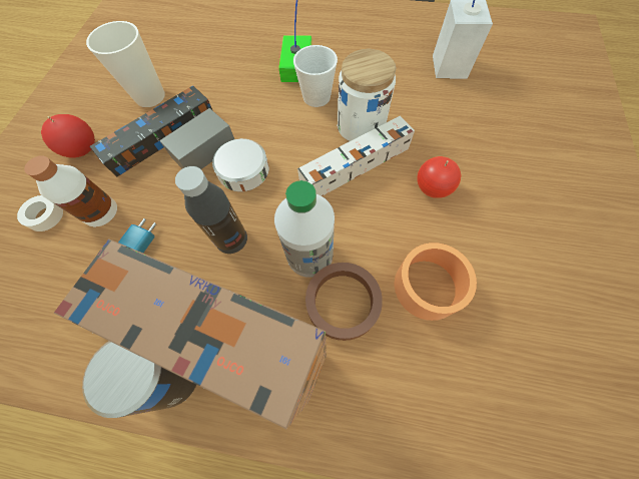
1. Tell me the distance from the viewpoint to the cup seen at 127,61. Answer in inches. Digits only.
19.6
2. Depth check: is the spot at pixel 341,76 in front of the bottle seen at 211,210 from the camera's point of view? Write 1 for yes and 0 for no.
0
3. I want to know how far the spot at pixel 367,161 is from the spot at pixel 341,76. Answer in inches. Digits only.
5.1
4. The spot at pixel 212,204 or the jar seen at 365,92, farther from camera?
jar seen at 365,92
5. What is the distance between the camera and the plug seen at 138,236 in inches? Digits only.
17.9
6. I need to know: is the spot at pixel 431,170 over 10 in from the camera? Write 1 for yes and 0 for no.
1
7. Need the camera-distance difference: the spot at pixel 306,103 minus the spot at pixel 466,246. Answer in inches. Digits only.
4.8
